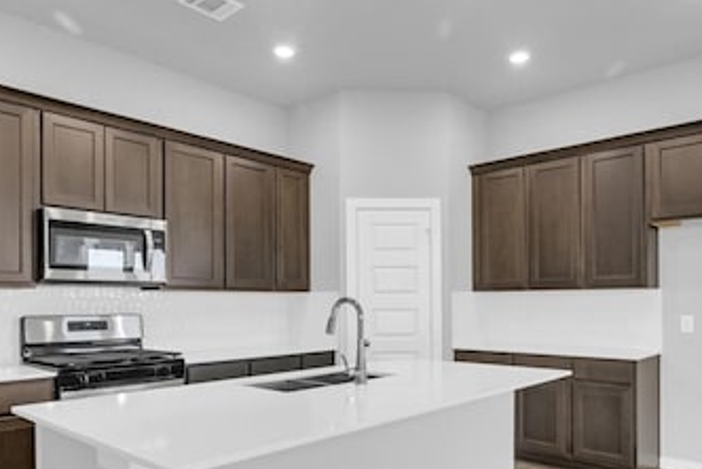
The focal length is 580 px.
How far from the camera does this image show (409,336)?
4822 millimetres

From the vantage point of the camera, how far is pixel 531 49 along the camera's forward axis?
427cm

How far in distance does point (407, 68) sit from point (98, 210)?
2.48m

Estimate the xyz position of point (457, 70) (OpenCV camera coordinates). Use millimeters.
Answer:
(834, -1250, 4638)

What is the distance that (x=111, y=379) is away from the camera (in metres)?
3.26

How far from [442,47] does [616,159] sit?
1532 millimetres

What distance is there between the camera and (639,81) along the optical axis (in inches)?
182

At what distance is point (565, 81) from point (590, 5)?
1243mm

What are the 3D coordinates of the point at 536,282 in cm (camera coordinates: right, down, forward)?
(152, 40, 472)

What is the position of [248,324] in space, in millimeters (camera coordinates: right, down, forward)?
(-874, 784, 4930)

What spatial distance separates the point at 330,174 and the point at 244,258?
1.07 meters

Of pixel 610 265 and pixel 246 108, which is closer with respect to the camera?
pixel 610 265

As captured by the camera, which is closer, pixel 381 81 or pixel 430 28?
pixel 430 28

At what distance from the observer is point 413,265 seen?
193 inches

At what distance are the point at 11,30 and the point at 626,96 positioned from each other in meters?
4.38

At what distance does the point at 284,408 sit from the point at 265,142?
3714 millimetres

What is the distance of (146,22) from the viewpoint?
3861 millimetres

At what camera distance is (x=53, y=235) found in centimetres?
348

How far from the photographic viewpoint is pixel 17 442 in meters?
2.92

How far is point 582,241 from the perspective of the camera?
4486 millimetres

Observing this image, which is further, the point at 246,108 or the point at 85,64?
the point at 246,108
